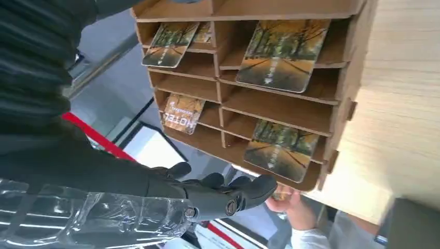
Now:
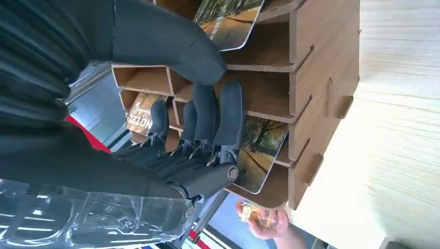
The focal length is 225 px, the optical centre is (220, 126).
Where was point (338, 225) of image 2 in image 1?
[346, 190]
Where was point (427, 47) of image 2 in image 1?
[427, 14]
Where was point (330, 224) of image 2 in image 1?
[339, 190]
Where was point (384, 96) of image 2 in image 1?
[388, 63]
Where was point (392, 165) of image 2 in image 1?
[396, 126]
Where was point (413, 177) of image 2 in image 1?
[416, 134]
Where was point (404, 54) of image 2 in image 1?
[407, 22]
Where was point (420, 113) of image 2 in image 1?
[421, 75]
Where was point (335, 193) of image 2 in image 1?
[344, 160]
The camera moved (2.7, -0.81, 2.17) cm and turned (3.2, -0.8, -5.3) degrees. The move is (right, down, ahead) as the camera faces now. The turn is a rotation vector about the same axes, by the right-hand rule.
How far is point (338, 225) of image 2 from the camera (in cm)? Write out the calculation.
Same point in image 1: (346, 190)
Lens distortion: small
With the camera's turn undone = (346, 190) rotated by (-3.2, 0.8, 5.3) degrees = (345, 216)
Shift in y = 216 − 225 = -9 px, too small to triangulate
Depth ≈ 41.9 cm
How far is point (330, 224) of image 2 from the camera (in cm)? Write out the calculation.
Same point in image 1: (339, 190)
Lens distortion: small
With the camera's turn undone = (339, 190) rotated by (-3.2, 0.8, 5.3) degrees = (338, 216)
Shift in x = 338 − 330 = 8 px, too small to triangulate
Depth ≈ 43.3 cm
